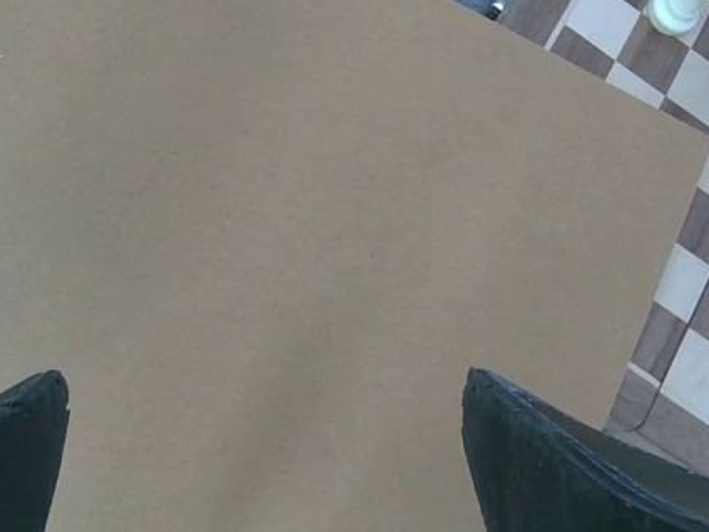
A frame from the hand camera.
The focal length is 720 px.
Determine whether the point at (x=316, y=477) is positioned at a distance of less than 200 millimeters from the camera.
No

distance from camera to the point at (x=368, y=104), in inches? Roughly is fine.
12 inches

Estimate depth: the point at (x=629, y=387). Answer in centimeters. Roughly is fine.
33 centimeters

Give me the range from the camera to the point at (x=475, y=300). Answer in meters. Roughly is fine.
0.31 meters

